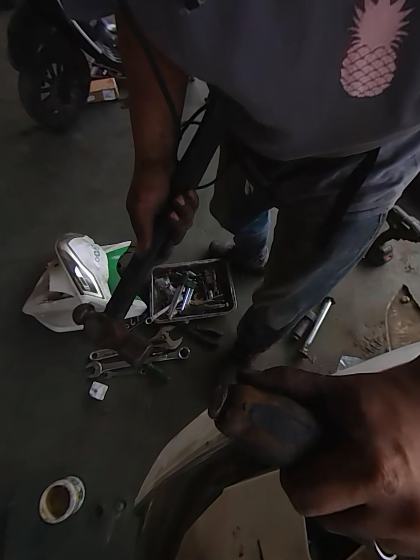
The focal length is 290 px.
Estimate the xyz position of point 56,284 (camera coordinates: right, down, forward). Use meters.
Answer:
(-0.588, 0.017, 1.101)

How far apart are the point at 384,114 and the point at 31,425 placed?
130.1cm

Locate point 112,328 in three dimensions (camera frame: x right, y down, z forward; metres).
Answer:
(-0.120, 0.060, 0.355)

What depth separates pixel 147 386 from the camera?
1075mm

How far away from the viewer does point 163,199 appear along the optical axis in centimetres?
33.0

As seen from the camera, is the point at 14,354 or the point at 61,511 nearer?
the point at 61,511

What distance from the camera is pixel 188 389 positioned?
104.3 centimetres

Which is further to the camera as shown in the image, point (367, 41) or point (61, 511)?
point (61, 511)

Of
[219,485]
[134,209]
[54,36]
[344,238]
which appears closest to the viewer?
[219,485]

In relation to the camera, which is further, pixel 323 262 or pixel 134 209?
pixel 323 262

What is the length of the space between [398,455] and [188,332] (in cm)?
103.0

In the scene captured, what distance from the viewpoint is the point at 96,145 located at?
1.72 metres

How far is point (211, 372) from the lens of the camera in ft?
3.48

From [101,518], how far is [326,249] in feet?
3.41

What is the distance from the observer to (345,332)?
3.722 ft

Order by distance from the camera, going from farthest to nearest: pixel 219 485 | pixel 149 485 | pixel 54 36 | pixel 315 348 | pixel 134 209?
pixel 54 36
pixel 315 348
pixel 149 485
pixel 134 209
pixel 219 485

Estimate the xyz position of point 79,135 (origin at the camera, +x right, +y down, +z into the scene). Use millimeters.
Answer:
(-757, -834, 1663)

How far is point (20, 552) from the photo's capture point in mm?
862

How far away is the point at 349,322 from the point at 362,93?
1.09 meters

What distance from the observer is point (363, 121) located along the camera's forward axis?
0.758 ft

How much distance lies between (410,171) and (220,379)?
33.71 inches

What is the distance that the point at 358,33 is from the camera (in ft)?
0.56

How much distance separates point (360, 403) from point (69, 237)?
1.18 meters
